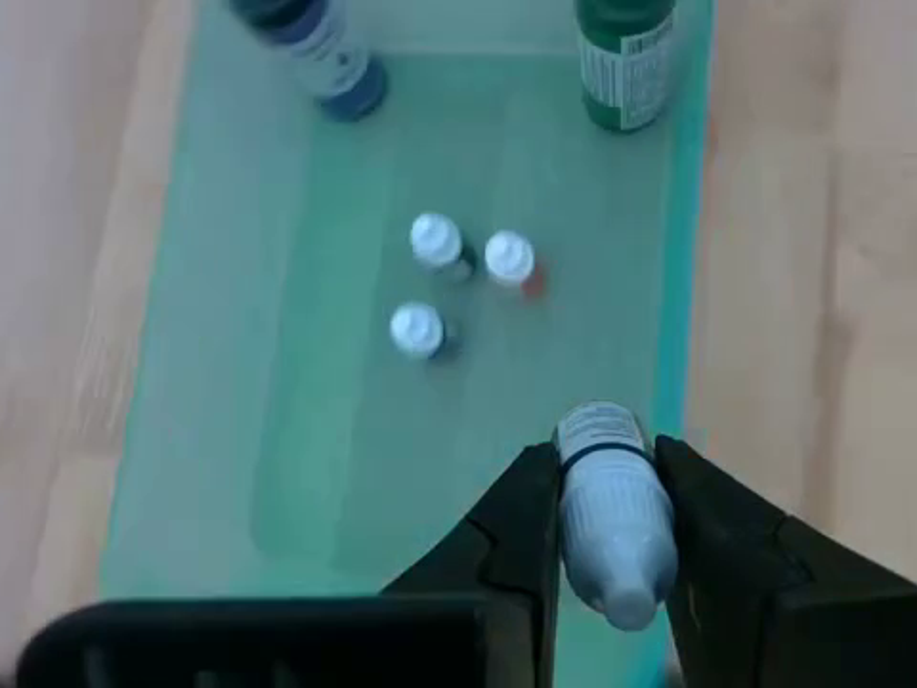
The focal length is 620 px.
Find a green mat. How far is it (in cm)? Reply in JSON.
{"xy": [213, 440], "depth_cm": 27.6}
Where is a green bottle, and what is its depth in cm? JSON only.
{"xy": [625, 56], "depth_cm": 21.6}
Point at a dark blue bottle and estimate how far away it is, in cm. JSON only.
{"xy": [329, 60], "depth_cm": 23.7}
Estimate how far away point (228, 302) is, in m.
0.284
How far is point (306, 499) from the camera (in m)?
0.267
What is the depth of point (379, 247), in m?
0.279
